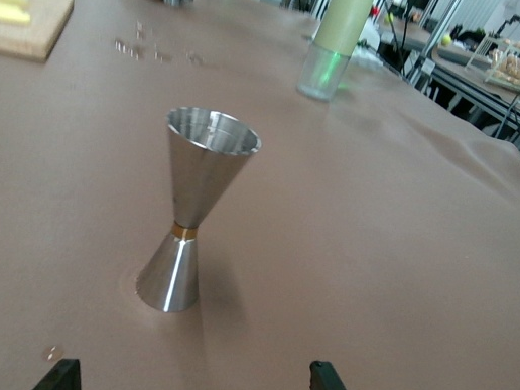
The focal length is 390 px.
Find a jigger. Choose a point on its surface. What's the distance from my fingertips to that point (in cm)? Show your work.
Where the fingertips would meet: at (197, 367), depth ≈ 16.4 cm
Jigger: at (200, 217), depth ≈ 21.4 cm
Forward = object depth − fingertip depth = 21.4 − 16.4 = 5.0 cm
Right of the fingertips ≈ -0.2 cm
Down from the fingertips ≈ -6.4 cm
Distance = √(forward² + right² + down²) = √(5.0² + (-0.2)² + (-6.4)²) = 8.1 cm
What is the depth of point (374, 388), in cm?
23.5
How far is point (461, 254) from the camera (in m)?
0.400
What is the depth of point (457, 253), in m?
0.400
